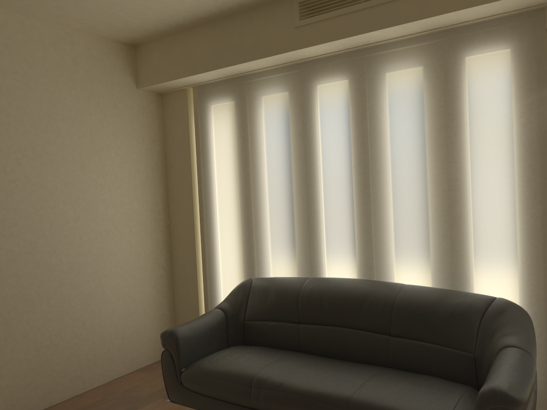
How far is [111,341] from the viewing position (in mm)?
4143

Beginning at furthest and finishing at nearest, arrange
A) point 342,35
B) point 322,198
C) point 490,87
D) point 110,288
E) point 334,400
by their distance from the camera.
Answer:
1. point 110,288
2. point 322,198
3. point 342,35
4. point 490,87
5. point 334,400

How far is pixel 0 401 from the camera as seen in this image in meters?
3.37

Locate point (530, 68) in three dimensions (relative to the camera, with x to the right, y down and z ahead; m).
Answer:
(1.56, -0.83, 2.88)

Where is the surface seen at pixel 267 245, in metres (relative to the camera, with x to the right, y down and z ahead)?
(-0.05, 0.34, 4.04)

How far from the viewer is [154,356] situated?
179 inches

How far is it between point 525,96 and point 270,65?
189 centimetres

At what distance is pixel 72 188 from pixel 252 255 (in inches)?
62.5

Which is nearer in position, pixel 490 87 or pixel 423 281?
pixel 490 87

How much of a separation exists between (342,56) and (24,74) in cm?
240

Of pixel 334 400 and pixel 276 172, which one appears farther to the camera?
pixel 276 172

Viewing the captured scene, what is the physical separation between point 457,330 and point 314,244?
1.31 metres

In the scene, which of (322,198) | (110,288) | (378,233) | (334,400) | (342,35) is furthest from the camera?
(110,288)

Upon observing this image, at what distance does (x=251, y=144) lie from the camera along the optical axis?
408cm

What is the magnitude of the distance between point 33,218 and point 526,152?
137 inches

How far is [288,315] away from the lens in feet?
11.3

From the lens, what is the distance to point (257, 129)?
4041 millimetres

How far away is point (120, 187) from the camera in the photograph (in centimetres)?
427

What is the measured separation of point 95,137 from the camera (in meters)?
4.06

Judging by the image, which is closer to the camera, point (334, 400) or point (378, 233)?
point (334, 400)

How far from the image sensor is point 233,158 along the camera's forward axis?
4.21 meters

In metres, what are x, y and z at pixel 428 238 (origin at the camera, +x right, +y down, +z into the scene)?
(1.07, 0.23, 3.27)

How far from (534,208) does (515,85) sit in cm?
77
